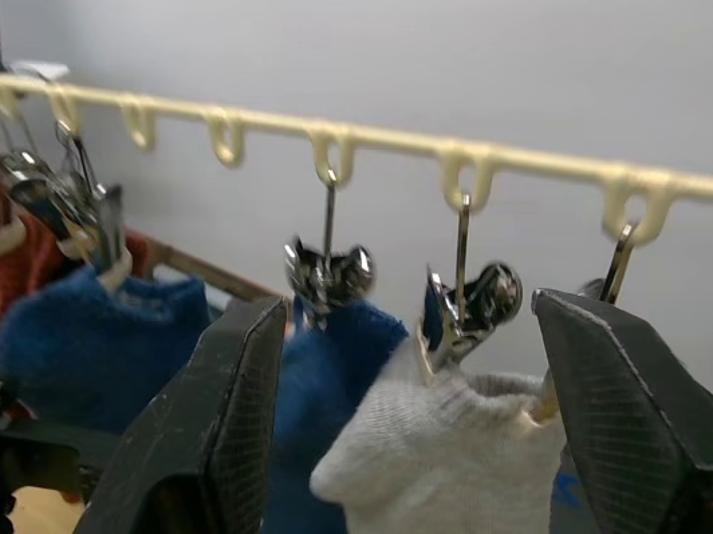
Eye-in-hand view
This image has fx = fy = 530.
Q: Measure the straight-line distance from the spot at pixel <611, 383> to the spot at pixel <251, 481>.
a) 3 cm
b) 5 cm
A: b)
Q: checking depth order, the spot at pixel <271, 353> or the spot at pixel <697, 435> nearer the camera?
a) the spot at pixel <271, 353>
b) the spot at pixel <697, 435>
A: b)
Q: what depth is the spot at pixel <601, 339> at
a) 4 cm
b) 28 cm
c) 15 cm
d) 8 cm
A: d)
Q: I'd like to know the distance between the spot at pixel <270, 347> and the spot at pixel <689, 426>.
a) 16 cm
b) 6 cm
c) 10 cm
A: b)
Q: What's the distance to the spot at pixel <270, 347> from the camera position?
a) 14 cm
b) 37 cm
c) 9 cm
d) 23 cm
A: c)
